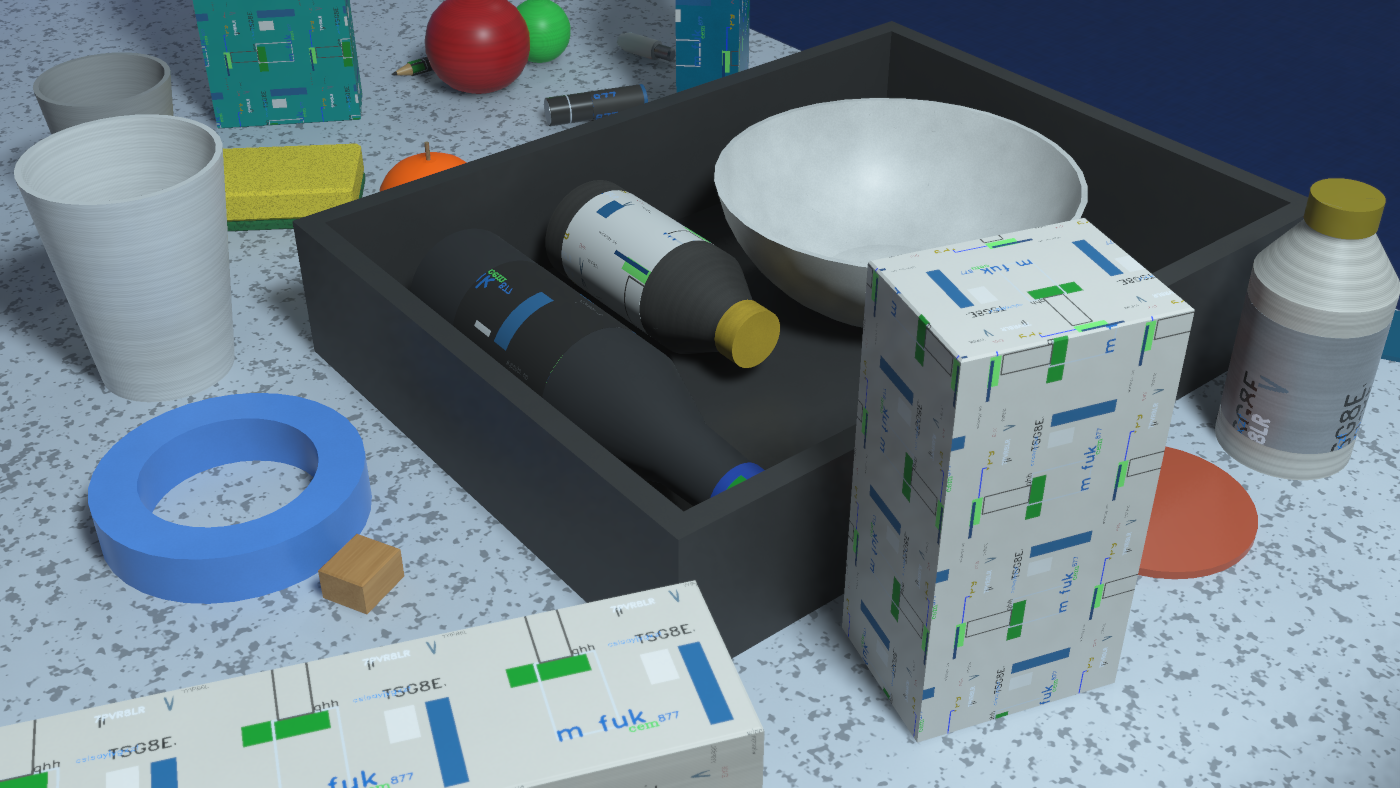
Of the bottle at x=658, y=275 and the surface at x=758, y=60, the shallower in depth is the bottle at x=658, y=275.
The actual distance between the cup at x=139, y=248 and the surface at x=516, y=438 is close to 204 millimetres.
The surface at x=491, y=344 appears at a camera distance of 715 millimetres.
The vector from the bottle at x=658, y=275 to the battery at x=592, y=104 has a length of 280 millimetres.
Of the sponge at x=288, y=183 and the cup at x=139, y=248, the camera is closer to the cup.
From where the picture was taken, the battery at x=592, y=104 is about 1000 millimetres away.
The surface at x=673, y=368 and the surface at x=921, y=434 are 192 millimetres apart.
Between the surface at x=673, y=368 and the surface at x=921, y=434, the object deeper in the scene is the surface at x=673, y=368.
